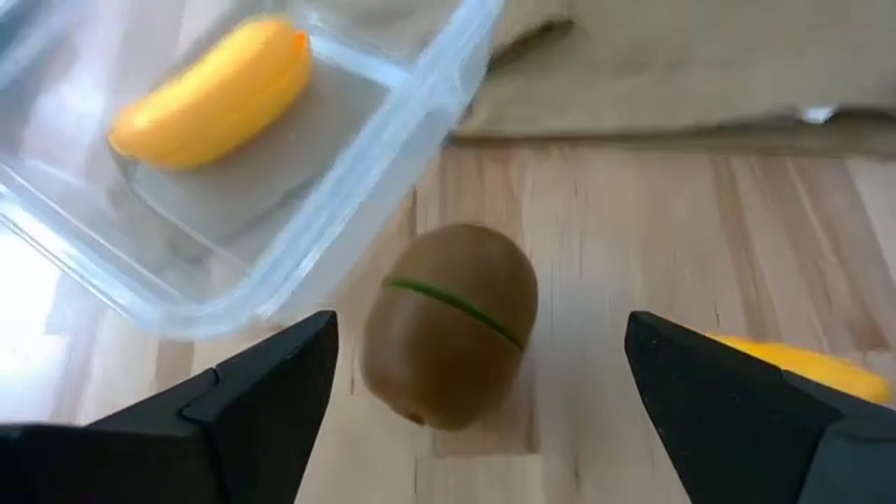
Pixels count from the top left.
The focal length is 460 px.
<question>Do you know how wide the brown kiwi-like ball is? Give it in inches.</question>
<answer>1.9 inches.</answer>
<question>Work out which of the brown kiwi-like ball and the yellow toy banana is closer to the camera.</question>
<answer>The brown kiwi-like ball.</answer>
